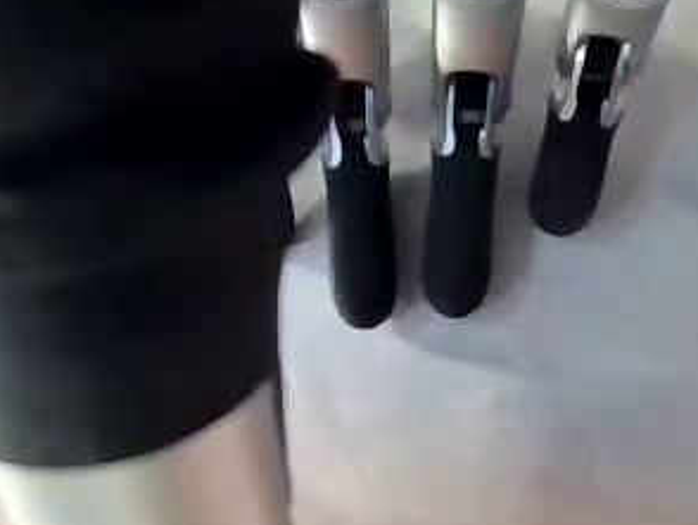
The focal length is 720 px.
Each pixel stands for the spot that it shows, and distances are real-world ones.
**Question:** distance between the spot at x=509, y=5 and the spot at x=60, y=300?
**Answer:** Around 100 millimeters.

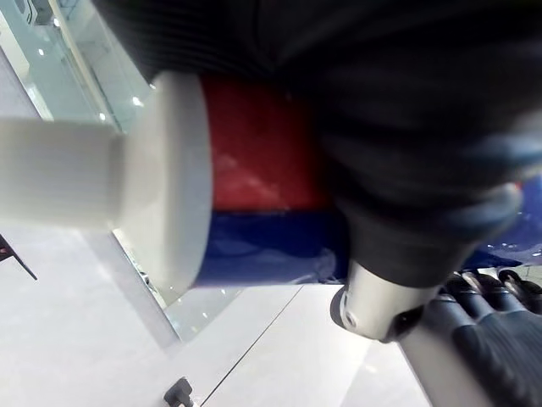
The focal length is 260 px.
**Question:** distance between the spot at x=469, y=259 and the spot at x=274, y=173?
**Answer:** Around 87 millimeters.

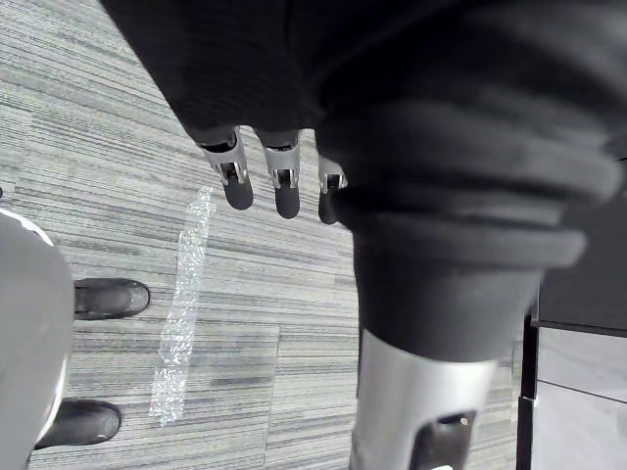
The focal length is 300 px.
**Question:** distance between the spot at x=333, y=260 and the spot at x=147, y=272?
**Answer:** Around 400 millimeters.

